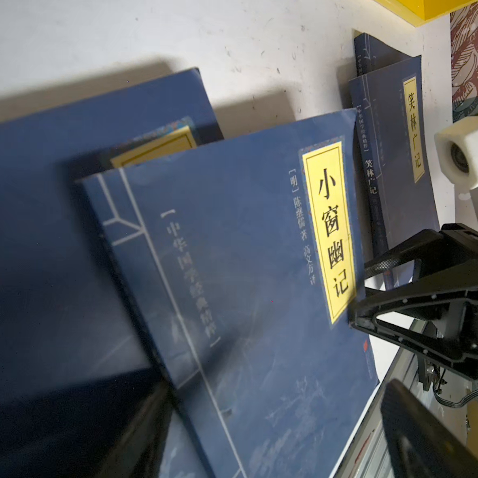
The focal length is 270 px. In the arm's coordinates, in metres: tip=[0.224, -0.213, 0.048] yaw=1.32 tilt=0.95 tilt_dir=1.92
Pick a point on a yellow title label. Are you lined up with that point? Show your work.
Yellow title label: at (177, 140)
Going straight down, the gripper lands at: (228, 373)
Offset right in the picture ≈ -0.021 m
Offset up in the picture ≈ 0.082 m
Picture right, in the arm's axes = (cos(yaw), sin(yaw)) = (cos(1.32), sin(1.32)) = (0.248, 0.969)
Picture up, in the arm's axes = (-sin(yaw), cos(yaw)) = (-0.969, 0.248)
Move = offset right × picture right + offset up × picture up = -0.021 × (0.248, 0.969) + 0.082 × (-0.969, 0.248) = (-0.085, 0.000) m
New position = tip + move = (0.224, -0.213) + (-0.085, 0.000) = (0.139, -0.213) m
Distance to move = √((-0.085)² + 0.000²) = 0.085 m
Lined up (within 0.02 m)? 0.085 ≥ 0.02, so no
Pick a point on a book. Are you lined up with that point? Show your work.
Book: at (237, 257)
Going straight down, the gripper lands at: (228, 373)
Offset right in the picture ≈ 0.001 m
Offset up in the picture ≈ 0.044 m
Picture right, in the arm's axes = (cos(yaw), sin(yaw)) = (cos(1.32), sin(1.32)) = (0.248, 0.969)
Picture up, in the arm's axes = (-sin(yaw), cos(yaw)) = (-0.969, 0.248)
Move = offset right × picture right + offset up × picture up = 0.001 × (0.248, 0.969) + 0.044 × (-0.969, 0.248) = (-0.042, 0.012) m
New position = tip + move = (0.224, -0.213) + (-0.042, 0.012) = (0.182, -0.201) m
Distance to move = √((-0.042)² + 0.012²) = 0.044 m
Lined up (within 0.02 m)? 0.044 ≥ 0.02, so no
